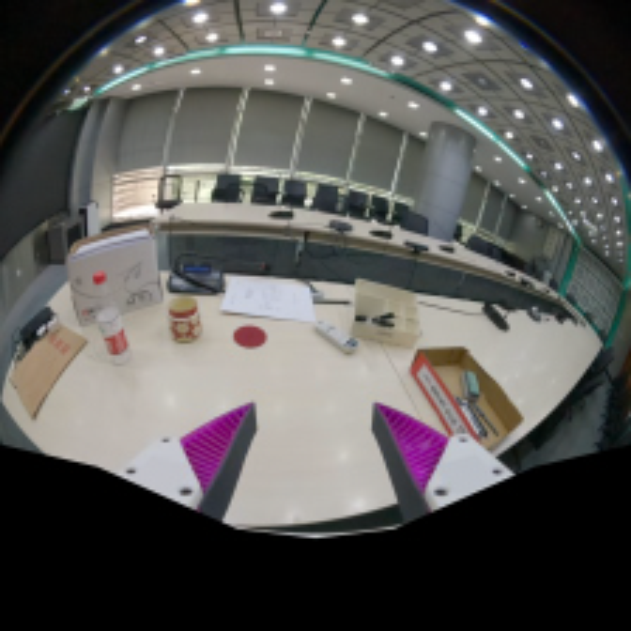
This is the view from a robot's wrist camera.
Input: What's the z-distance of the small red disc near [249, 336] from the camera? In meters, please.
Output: 0.639
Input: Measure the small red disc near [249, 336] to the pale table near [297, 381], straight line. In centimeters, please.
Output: 19.0
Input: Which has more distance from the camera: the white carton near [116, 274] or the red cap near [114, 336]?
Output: white carton
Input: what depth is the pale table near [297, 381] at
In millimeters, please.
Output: 544
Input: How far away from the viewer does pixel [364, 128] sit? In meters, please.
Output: 4.485
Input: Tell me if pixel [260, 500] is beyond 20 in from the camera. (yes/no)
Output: No.
